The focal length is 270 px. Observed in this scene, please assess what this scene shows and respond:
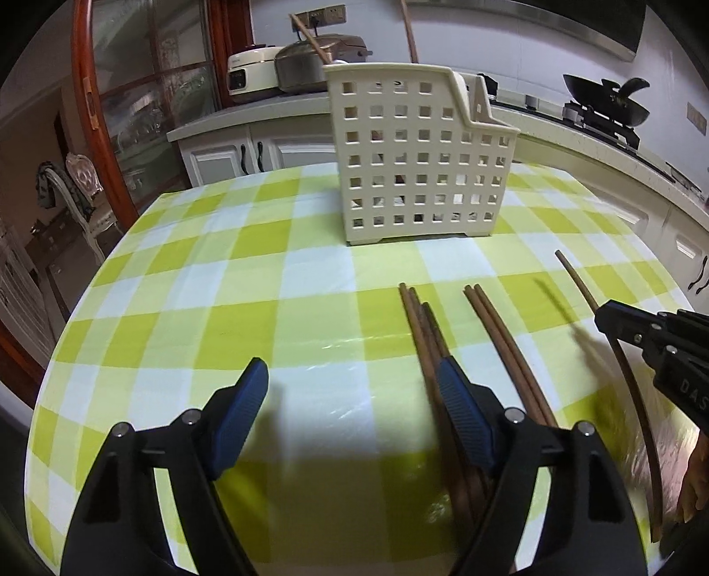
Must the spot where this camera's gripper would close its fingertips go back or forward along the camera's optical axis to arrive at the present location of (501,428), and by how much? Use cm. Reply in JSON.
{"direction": "back", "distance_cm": 6.5}

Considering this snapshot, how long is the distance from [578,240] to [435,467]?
29.1 cm

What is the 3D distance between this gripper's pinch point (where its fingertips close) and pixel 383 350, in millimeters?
36

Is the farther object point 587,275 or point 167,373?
point 587,275

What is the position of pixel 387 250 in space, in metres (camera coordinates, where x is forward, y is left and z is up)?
(0.229, -0.028, 0.035)

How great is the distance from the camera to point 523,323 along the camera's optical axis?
0.165 metres

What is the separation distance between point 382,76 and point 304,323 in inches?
6.79

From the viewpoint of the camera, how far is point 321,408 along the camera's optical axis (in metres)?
0.138

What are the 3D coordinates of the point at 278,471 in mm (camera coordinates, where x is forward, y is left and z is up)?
(113, 38, -90)

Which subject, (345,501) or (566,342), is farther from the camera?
(566,342)

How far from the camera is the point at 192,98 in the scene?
865 millimetres

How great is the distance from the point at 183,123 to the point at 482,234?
130.6 cm

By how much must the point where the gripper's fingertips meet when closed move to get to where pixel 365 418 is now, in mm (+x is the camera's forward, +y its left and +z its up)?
(2, -7, -31)

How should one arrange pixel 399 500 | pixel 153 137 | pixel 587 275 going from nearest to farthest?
pixel 399 500 → pixel 587 275 → pixel 153 137

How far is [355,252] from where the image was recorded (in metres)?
0.230

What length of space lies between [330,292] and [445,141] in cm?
14.1

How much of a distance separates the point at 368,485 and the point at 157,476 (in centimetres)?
12.5

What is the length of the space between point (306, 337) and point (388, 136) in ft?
0.482

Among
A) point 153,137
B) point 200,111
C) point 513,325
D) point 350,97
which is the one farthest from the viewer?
point 200,111

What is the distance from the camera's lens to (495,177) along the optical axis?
19.5cm

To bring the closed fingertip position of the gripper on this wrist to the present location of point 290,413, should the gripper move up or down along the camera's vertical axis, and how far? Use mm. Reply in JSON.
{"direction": "down", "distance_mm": 31}

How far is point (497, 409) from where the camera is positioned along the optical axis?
7.3cm

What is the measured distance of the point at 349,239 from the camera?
0.230 metres

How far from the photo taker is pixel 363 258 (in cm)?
22.3

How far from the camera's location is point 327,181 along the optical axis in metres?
0.342

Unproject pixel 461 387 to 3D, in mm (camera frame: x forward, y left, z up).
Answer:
(89, -39, -34)
